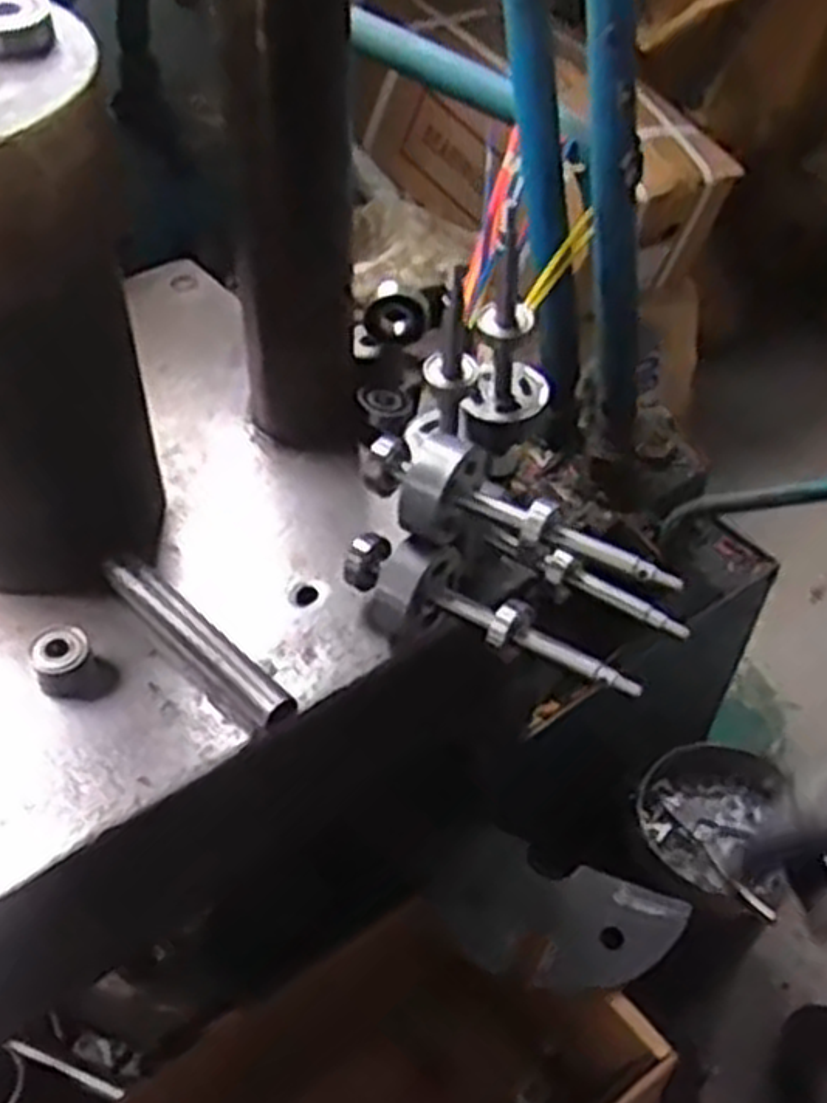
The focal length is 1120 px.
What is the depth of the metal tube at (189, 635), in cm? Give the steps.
Endpoints: (112, 562), (277, 725)
Physical size ≈ 11.9 cm
Size in pixels = sqrt((277 - 112)^2 + (725 - 562)^2) = 232 px
Depth = focal length * physical size / size in pixels = 1120 * 11.9 / 232 = 57.4 cm
